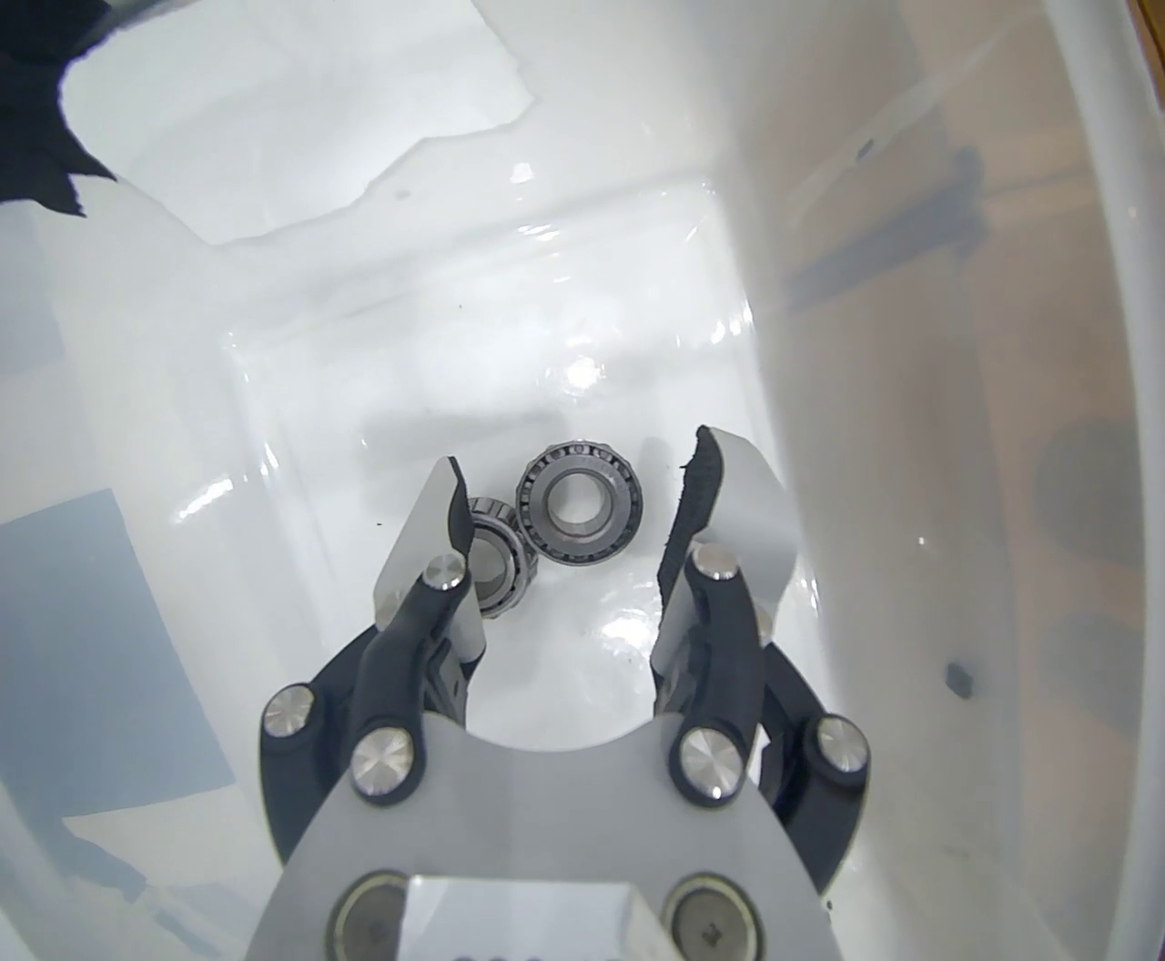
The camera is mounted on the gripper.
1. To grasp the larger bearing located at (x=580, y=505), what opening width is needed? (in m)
0.038 m.
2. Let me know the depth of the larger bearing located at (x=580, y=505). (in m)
0.138 m.
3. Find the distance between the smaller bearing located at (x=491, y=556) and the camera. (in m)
0.130 m.
